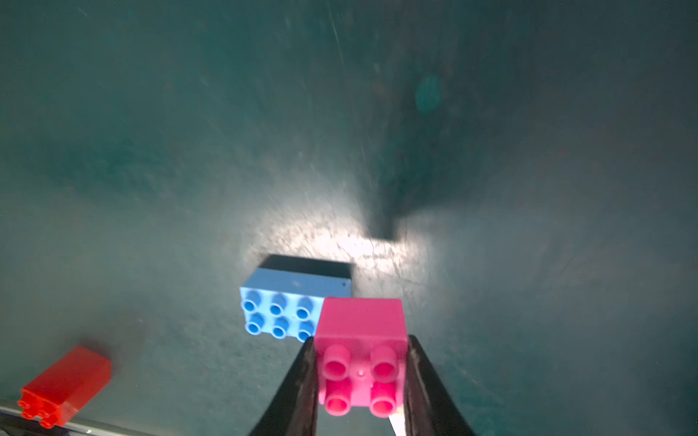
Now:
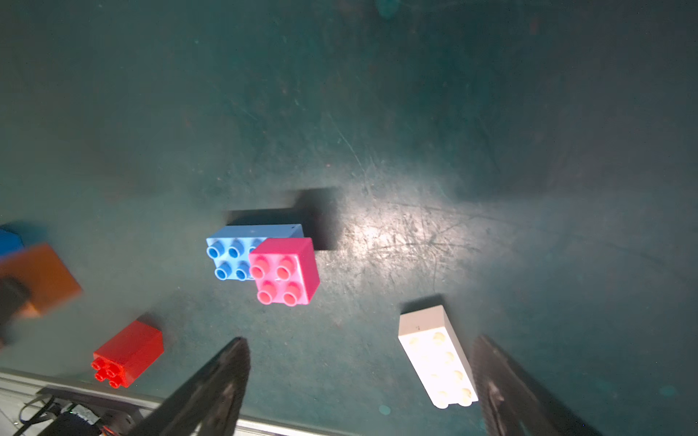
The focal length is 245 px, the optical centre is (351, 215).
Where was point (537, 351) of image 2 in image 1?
[505, 418]
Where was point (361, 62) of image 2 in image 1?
[388, 145]
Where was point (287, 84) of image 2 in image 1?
[305, 148]
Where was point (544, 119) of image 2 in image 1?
[551, 234]
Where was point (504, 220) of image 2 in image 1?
[499, 310]
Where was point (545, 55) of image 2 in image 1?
[563, 181]
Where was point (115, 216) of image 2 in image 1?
[67, 236]
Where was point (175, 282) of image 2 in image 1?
[137, 313]
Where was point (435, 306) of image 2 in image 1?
hidden
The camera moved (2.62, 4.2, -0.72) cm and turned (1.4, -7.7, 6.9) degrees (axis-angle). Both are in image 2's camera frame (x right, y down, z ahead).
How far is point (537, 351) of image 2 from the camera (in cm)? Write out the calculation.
Match in image 1: (505, 418)
Lens distortion: small, but non-square pixels can throw off triangulation
Estimated depth ≈ 16.6 cm
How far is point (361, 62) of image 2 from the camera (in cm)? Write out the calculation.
Match in image 1: (388, 145)
Lens distortion: small, but non-square pixels can throw off triangulation
Estimated depth ≈ 12.8 cm
